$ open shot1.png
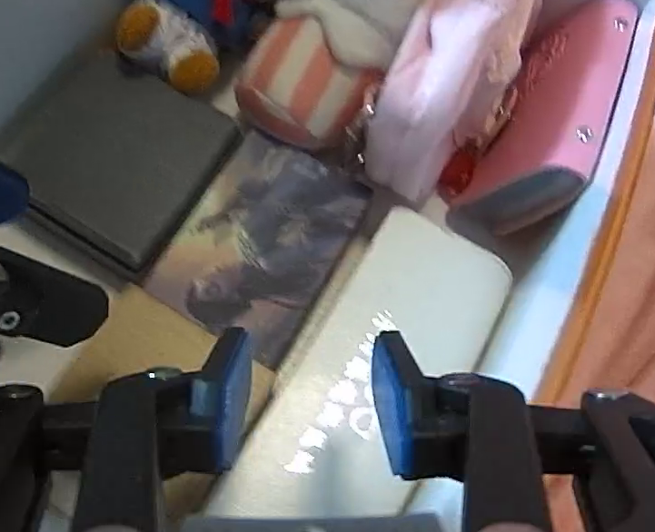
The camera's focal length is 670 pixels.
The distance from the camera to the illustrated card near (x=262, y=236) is 10.2 inches.
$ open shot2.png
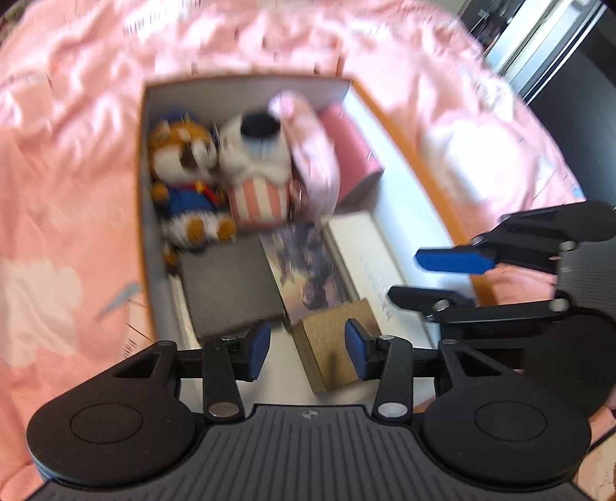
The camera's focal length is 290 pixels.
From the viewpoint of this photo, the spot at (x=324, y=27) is 18.0 inches away.
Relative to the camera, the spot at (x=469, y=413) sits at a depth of 2.1 inches.
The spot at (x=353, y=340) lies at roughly 5.0 inches from the camera.
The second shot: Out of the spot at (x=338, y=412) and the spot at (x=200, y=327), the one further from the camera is the spot at (x=200, y=327).
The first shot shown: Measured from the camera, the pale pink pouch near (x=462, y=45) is 9.0 inches away.
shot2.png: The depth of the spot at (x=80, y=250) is 7.2 inches.
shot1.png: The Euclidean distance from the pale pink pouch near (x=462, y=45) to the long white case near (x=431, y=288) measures 3.5 inches.
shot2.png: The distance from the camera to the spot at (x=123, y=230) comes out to 8.1 inches.
